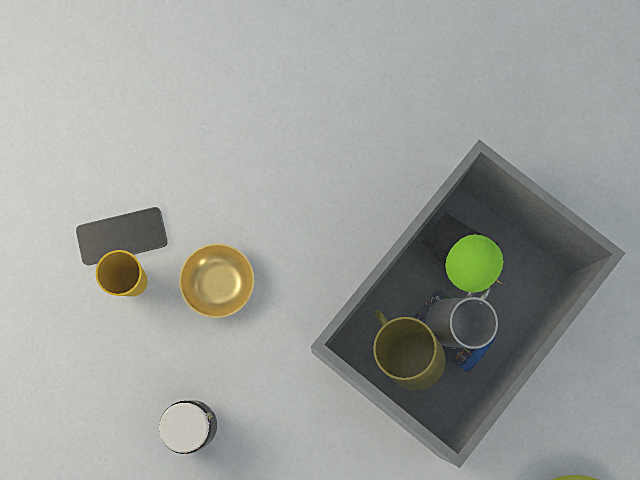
I want to know how far the mug at (466, 321) is from the camera. Reply in plain English.
=> The mug at (466, 321) lies at roughly 1.44 m from the camera.
If you measured straight from the cup at (121, 274) to the spot at (262, 9) with a ruler, what would you get? Reply in plain English.
=> A string stretched from the cup at (121, 274) to the spot at (262, 9) would measure 0.51 m.
How far does the phone at (122, 234) lie from the point of view of this shot? Reply in plain English.
=> By my estimate, the phone at (122, 234) is 1.54 m from the camera.
Please report the distance between the lens and the spot at (392, 305). Reply in plain English.
=> The distance from the camera to the spot at (392, 305) is 1.52 m.
Camera distance of the cup at (121, 274)? Reply in plain English.
=> The depth at the cup at (121, 274) is 1.53 m.
How far off is the bowl at (216, 280) from whoever took this picture? Reply in plain English.
=> Measured from the camera, the bowl at (216, 280) is 1.53 m away.
the spot at (518, 388) further from lens than the spot at (107, 53)
Reply YES or NO.
=> NO.
How far into the scene is the spot at (262, 9), counting from the camera? Reply in plain English.
=> The camera is separated from the spot at (262, 9) by 1.61 m.
